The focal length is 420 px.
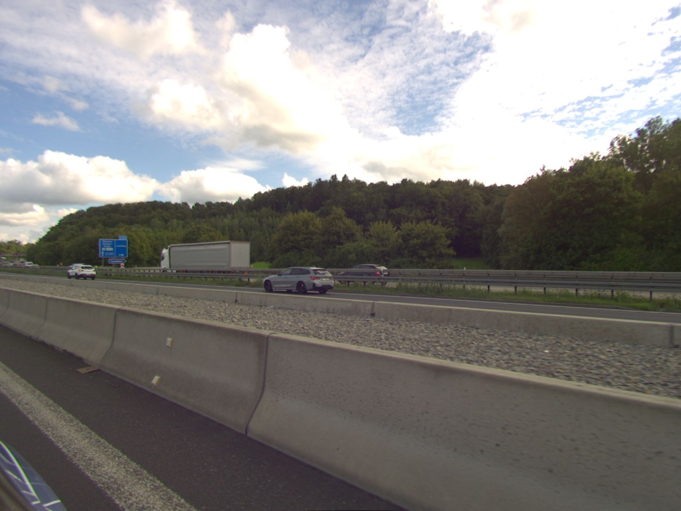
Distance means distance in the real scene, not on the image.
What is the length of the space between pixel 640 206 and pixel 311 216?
39810mm

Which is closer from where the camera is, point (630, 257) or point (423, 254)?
point (630, 257)

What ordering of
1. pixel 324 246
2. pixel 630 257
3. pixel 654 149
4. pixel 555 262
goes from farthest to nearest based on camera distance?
pixel 324 246 → pixel 654 149 → pixel 555 262 → pixel 630 257

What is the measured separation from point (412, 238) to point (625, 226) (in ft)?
66.4

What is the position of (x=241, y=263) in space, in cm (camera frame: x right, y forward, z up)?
(-1025, 4421, -80)

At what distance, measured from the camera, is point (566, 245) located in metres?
34.5

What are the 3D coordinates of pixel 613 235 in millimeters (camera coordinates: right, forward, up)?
(21074, 32067, 1467)

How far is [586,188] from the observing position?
31.6 meters

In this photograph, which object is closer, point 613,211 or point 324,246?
point 613,211

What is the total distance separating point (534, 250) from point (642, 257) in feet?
24.9

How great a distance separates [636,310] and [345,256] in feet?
121

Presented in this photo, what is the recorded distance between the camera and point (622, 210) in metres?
30.7

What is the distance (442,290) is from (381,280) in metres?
4.13

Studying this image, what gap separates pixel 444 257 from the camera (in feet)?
149

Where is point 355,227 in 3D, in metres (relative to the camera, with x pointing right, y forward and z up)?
(1.92, 55.03, 3.51)

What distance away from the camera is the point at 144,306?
8087mm

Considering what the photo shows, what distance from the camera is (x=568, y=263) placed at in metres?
33.1

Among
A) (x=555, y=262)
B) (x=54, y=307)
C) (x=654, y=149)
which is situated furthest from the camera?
(x=654, y=149)

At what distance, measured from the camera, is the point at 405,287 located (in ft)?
75.7

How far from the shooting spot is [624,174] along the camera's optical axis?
104ft

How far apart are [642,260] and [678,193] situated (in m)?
5.11

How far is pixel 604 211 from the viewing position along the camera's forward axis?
110ft

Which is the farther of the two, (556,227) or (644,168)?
(644,168)
